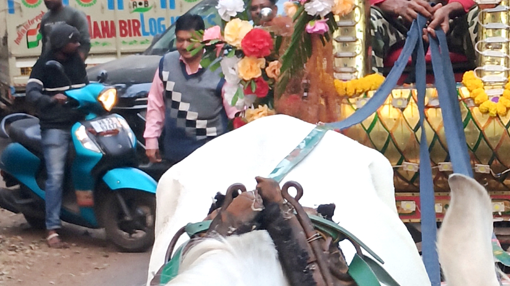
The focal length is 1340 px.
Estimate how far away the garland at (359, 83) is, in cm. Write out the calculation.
Edges: (334, 88), (385, 80)
True size ≈ 15.4 cm
Apparent size = √((385 - 334)² + (88 - 80)²) = 52 px
Distance from the camera = focal length · true size / apparent size = 1340 · 15.4 / 52 = 396.8 cm
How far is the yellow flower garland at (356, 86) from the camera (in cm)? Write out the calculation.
Edges: (334, 89), (385, 80)
True size ≈ 15.5 cm
Apparent size = √((385 - 334)² + (89 - 80)²) = 52 px
Distance from the camera = focal length · true size / apparent size = 1340 · 15.5 / 52 = 399.4 cm
